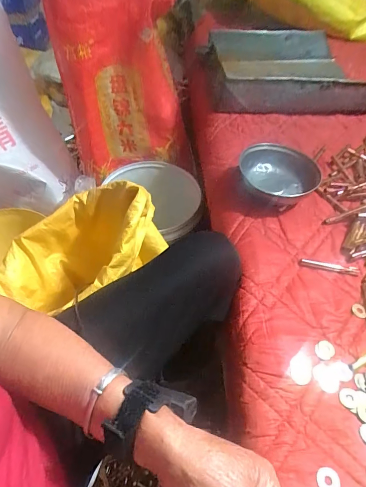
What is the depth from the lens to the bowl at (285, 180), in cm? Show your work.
Edges: (239, 175), (321, 175)
Real span across the line of sight: about 14.8 cm
Span in the image = 321 - 239 = 82 px
Focal length: about 330 px
Distance = focal length * real span / span in the image = 330 * 14.8 / 82 = 59.6 cm
